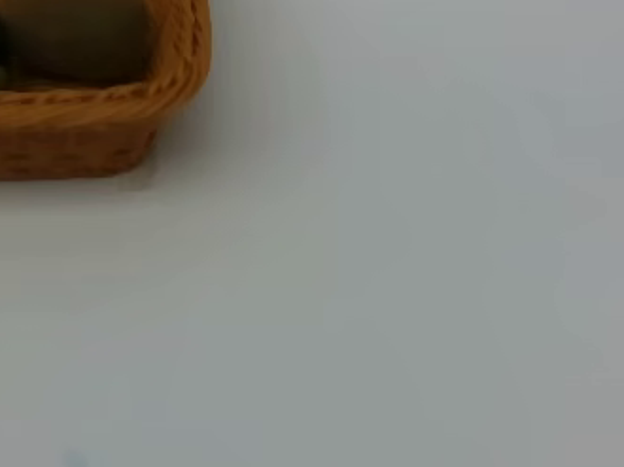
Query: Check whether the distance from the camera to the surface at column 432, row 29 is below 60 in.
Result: Yes
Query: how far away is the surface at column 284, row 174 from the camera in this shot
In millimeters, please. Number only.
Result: 558
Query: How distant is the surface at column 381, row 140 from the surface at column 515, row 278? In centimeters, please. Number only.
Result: 11
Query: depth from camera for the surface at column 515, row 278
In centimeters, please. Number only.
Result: 51
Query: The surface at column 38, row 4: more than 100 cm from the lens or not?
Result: No
